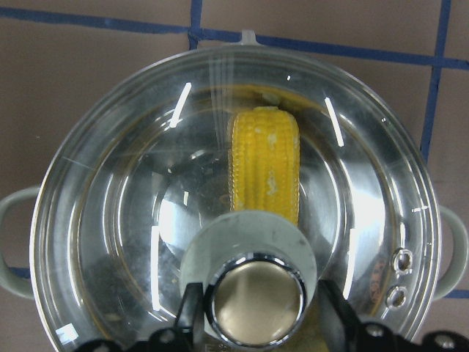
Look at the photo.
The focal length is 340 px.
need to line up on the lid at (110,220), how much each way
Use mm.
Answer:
Left by 98 mm / up by 19 mm.
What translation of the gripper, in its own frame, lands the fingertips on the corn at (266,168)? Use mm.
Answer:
Right by 9 mm / up by 54 mm / forward by 84 mm.
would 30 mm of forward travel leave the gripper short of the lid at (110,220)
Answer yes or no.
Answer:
Yes.
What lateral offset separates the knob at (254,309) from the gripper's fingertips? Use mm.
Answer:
Left by 4 mm.
